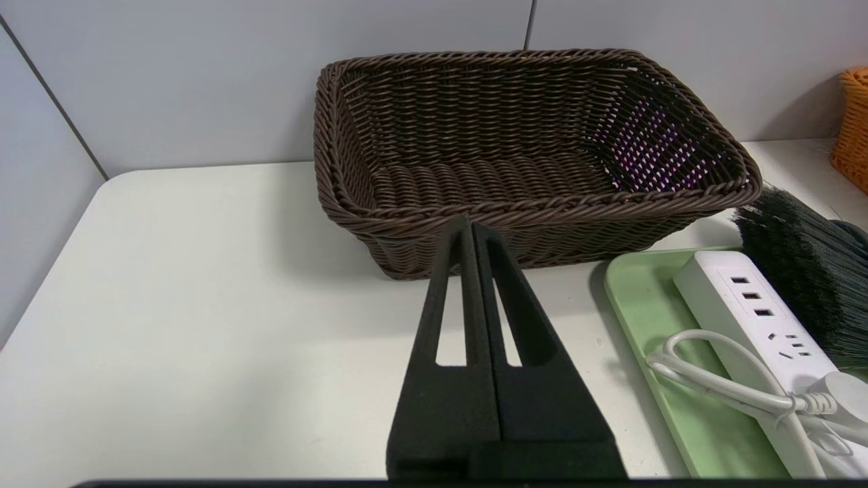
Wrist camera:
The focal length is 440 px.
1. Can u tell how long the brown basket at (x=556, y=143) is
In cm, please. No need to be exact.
about 29 cm
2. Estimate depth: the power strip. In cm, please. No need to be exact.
about 29 cm
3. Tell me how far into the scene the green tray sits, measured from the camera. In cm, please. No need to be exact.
about 27 cm
